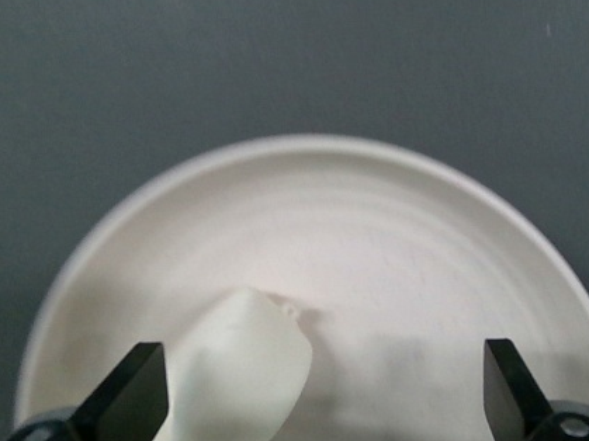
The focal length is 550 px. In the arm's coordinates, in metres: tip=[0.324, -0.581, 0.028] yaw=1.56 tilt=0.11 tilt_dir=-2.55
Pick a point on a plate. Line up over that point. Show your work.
Plate: at (405, 263)
Where the gripper would land: (338, 344)
Error right in the image: about 0.024 m
Error up in the image: about 0.030 m
Image right, in the arm's axes = (cos(yaw), sin(yaw)) = (cos(1.56), sin(1.56)) = (0.011, 1.000)
Image up, in the arm's axes = (-sin(yaw), cos(yaw)) = (-1.000, 0.011)
Move = error right * image right + error up * image up = 0.024 * (0.011, 1.000) + 0.030 * (-1.000, 0.011) = (-0.030, 0.024) m
Goal = tip + move = (0.324, -0.581) + (-0.030, 0.024) = (0.294, -0.557) m
Distance to move = sqrt((-0.030)^2 + 0.024^2) = 0.038 m
Already lined up (within 0.02 m)? 0.038 >= 0.02, so no
